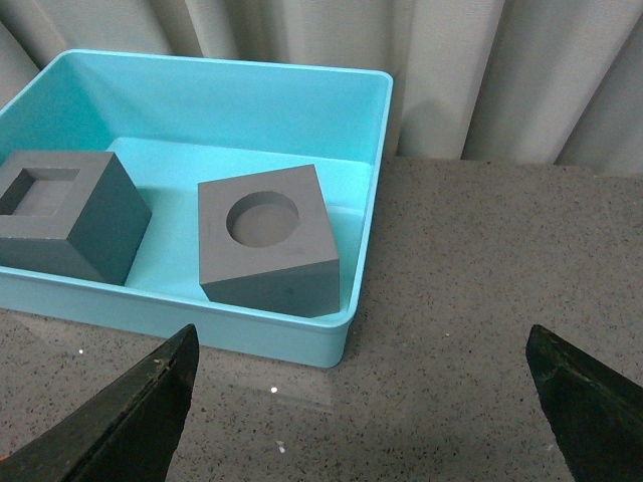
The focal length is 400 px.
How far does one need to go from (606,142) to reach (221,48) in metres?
0.407

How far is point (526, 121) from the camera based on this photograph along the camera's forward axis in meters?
0.397

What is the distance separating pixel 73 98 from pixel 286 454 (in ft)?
1.265

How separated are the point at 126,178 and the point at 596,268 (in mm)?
408

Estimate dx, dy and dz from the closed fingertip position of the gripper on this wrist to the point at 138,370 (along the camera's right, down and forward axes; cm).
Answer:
(-4.5, 0.2, -2.1)

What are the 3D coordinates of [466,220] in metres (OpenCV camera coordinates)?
(0.134, -0.024, 0.371)

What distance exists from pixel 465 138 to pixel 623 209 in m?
0.161

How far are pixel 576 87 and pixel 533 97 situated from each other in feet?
0.120

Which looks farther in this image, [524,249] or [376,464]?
[524,249]

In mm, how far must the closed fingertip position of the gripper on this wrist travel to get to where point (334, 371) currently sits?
206

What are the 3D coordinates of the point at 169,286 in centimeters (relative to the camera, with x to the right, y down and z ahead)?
(-13.0, 3.5, 34.0)

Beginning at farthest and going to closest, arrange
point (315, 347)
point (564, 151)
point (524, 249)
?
point (564, 151) > point (524, 249) > point (315, 347)

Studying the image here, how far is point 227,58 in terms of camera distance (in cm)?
37.2

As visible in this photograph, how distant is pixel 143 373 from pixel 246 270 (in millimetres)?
172

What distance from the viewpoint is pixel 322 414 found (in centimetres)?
27.7

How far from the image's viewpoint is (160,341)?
31.2cm

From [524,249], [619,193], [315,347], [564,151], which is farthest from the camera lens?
[564,151]

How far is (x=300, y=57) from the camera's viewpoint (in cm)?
36.8

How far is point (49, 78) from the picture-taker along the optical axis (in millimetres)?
367

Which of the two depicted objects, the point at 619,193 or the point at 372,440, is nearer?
the point at 372,440

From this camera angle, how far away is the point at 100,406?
0.228ft

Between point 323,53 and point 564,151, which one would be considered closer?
point 323,53

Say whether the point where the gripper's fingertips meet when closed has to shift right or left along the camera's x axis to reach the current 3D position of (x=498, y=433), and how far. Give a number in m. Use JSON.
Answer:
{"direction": "right", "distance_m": 0.110}

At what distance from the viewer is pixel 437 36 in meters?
0.327

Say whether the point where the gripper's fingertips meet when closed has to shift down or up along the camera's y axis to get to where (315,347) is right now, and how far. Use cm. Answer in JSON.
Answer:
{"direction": "down", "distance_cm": 4.1}

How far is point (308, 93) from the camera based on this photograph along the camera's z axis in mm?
366

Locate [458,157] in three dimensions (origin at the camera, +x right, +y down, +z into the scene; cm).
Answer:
(14.5, -9.5, 42.6)
